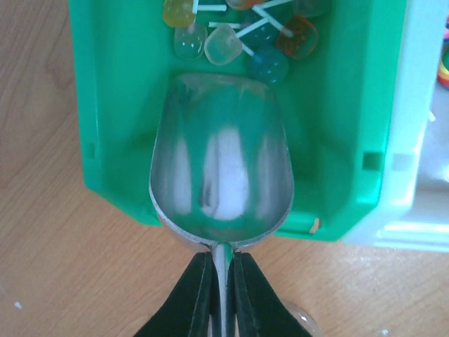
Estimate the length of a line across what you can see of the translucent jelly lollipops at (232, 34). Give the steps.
True size ≈ 1.6 cm
Opposite edges: (222, 24), (241, 43)
Size in the image = sqrt((241 - 222)^2 + (43 - 24)^2) = 27 px
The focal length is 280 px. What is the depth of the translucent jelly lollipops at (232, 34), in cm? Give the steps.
Distance = focal length * true size / size in the image = 280 * 1.6 / 27 = 16.6 cm
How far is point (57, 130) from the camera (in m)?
0.206
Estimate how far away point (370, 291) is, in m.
0.189
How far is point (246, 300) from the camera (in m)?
0.061
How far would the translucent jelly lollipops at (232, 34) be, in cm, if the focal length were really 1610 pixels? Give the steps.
Distance = focal length * true size / size in the image = 1610 * 1.6 / 27 = 95.4 cm
